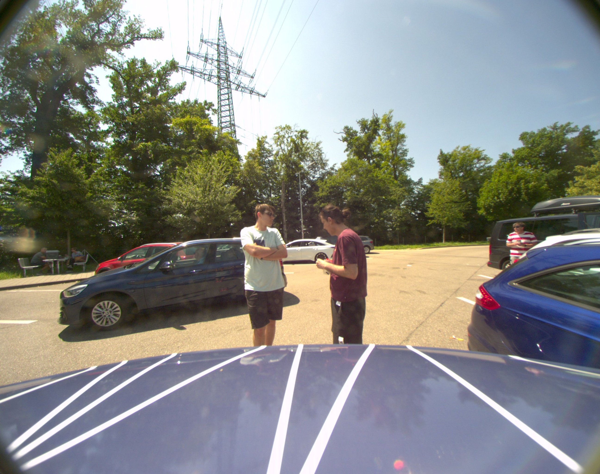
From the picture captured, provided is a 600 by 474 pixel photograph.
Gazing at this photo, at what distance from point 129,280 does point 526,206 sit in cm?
3458

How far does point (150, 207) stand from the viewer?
20.8 metres

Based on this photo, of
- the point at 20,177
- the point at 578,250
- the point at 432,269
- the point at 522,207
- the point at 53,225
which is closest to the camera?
the point at 578,250

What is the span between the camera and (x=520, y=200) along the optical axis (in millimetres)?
23569

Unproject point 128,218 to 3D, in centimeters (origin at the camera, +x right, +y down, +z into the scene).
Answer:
(-1716, -205, 2096)

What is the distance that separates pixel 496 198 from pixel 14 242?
151 ft

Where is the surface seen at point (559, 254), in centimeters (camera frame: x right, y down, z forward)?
(410, 24, 334)

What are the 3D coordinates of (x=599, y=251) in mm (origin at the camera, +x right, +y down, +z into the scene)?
(4122, 161, 2913)

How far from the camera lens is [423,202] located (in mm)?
35173

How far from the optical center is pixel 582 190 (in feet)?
48.3

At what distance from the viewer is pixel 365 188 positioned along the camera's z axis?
2770cm

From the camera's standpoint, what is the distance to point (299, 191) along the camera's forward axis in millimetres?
28850

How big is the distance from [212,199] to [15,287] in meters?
10.1

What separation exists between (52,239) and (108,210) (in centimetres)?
737

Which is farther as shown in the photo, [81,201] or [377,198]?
[377,198]

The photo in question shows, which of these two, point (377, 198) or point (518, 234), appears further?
point (377, 198)

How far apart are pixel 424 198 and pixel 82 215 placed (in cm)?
4312

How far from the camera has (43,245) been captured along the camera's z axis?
16072mm

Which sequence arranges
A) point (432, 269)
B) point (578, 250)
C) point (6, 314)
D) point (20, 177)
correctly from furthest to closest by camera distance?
point (20, 177), point (432, 269), point (6, 314), point (578, 250)

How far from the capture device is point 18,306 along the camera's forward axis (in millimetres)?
5782

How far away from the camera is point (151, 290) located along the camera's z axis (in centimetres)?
386

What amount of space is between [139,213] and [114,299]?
2237 cm

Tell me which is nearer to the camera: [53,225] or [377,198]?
[53,225]
